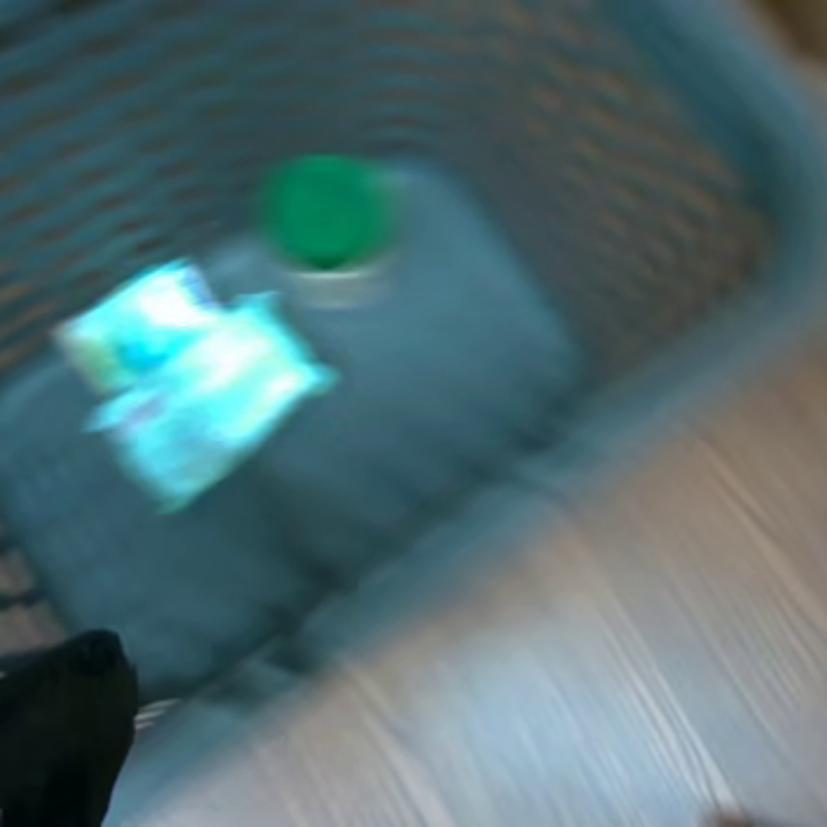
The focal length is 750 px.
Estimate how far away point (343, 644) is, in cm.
21.9
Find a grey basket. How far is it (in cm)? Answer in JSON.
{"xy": [28, 145], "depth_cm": 34.3}
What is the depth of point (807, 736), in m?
0.494
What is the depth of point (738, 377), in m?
0.256
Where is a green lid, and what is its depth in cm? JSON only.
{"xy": [325, 198], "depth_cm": 42.8}
